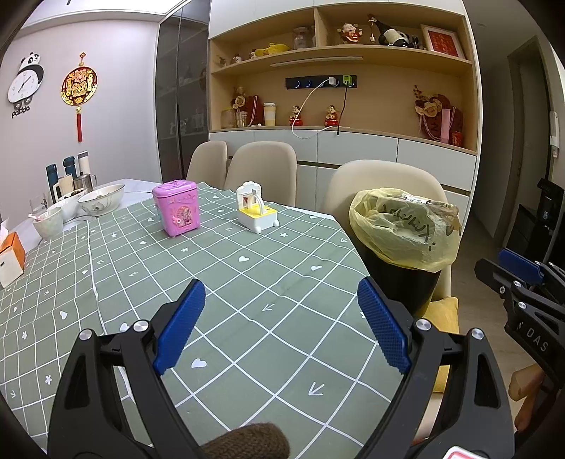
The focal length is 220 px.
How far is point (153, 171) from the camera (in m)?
1.929
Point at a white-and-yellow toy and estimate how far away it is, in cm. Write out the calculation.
Position in the image: (257, 217)
Opposite edges: (239, 187), (266, 229)
Size in pixels = sqrt((266 - 239)**2 + (229 - 187)**2) = 50 px
True size ~ 9.7 cm
Distance from the camera = focal length * true size / size in pixels = 220 * 9.7 / 50 = 42.7 cm
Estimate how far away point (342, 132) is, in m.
0.979
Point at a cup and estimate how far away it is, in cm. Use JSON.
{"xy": [269, 107], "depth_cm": 136.1}
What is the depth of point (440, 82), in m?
0.777
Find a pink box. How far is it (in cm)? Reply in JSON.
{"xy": [175, 198], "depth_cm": 35.4}
